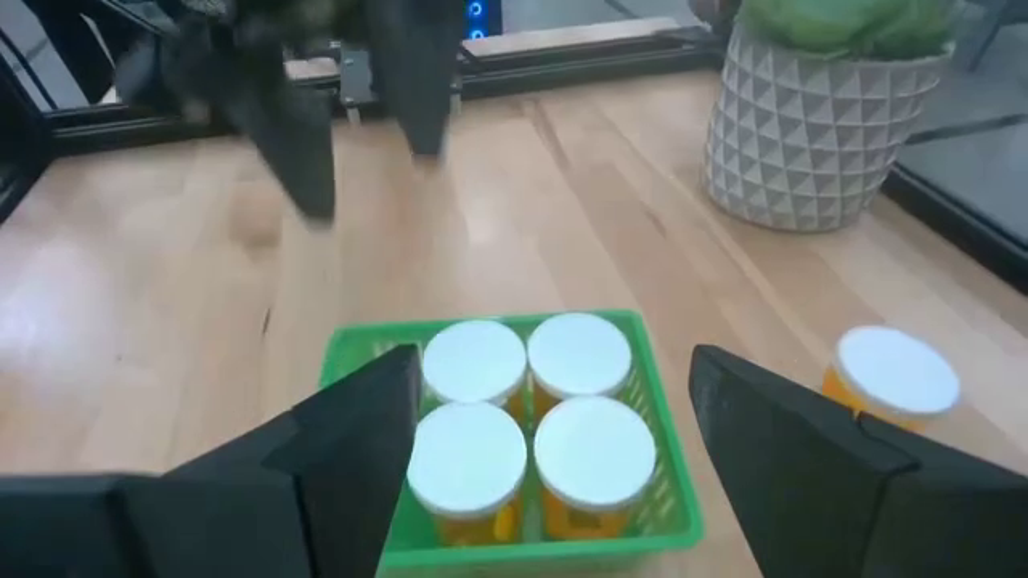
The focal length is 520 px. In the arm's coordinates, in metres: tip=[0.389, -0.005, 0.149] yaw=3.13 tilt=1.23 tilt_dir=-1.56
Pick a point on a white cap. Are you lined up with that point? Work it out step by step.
White cap: at (595, 439)
Where the gripper would land if lowered straight down: below the picture
Offset right in the picture ≈ 0.016 m
Offset up in the picture ≈ 0.040 m
Picture right, in the arm's axes = (cos(yaw), sin(yaw)) = (cos(3.13), sin(3.13)) = (-1.000, 0.012)
Picture up, in the arm's axes = (-sin(yaw), cos(yaw)) = (-0.012, -1.000)
Move = offset right · picture right + offset up · picture up = 0.016 · (-1.000, 0.012) + 0.040 · (-0.012, -1.000) = (-0.016, -0.040) m
New position = tip + move = (0.389, -0.005) + (-0.016, -0.040) = (0.373, -0.045) m
Distance to move = √((-0.016)² + (-0.040)²) = 0.043 m
Lined up (within 0.02 m)? 0.043 ≥ 0.02, so no
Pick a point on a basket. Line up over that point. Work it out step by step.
Basket: at (665, 529)
Where the gripper would land if lowered straight down: below the picture
Offset right in the picture ≈ 0.041 m
Offset up in the picture ≈ 0.018 m
Picture right, in the arm's axes = (cos(yaw), sin(yaw)) = (cos(3.13), sin(3.13)) = (-1.000, 0.012)
Picture up, in the arm's axes = (-sin(yaw), cos(yaw)) = (-0.012, -1.000)
Move = offset right · picture right + offset up · picture up = 0.041 · (-1.000, 0.012) + 0.018 · (-0.012, -1.000) = (-0.041, -0.018) m
New position = tip + move = (0.389, -0.005) + (-0.041, -0.018) = (0.348, -0.023) m
Distance to move = √((-0.041)² + (-0.018)²) = 0.045 m
Already lined up (within 0.02 m)? 0.045 ≥ 0.02, so no
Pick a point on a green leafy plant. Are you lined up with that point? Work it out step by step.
Green leafy plant: at (837, 29)
Where the gripper would land if lowered straight down: below the picture
Offset right in the picture ≈ 0.176 m
Offset up in the picture ≈ 0.251 m
Picture right, in the arm's axes = (cos(yaw), sin(yaw)) = (cos(3.13), sin(3.13)) = (-1.000, 0.012)
Picture up, in the arm's axes = (-sin(yaw), cos(yaw)) = (-0.012, -1.000)
Move = offset right · picture right + offset up · picture up = 0.176 · (-1.000, 0.012) + 0.251 · (-0.012, -1.000) = (-0.179, -0.249) m
New position = tip + move = (0.389, -0.005) + (-0.179, -0.249) = (0.210, -0.254) m
Distance to move = √((-0.179)² + (-0.249)²) = 0.307 m
Lined up (within 0.02 m)? 0.307 ≥ 0.02, so no
